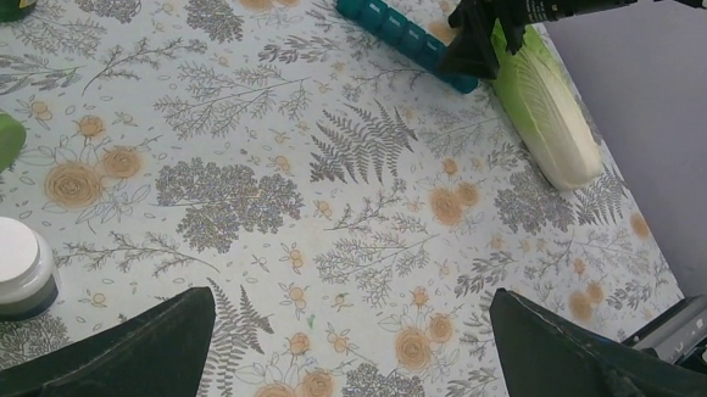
**Question:** In a straight line, how far is the jar near [16, 262] from the fingertips?
Options: 13.8 cm | 21.8 cm
**Answer:** 21.8 cm

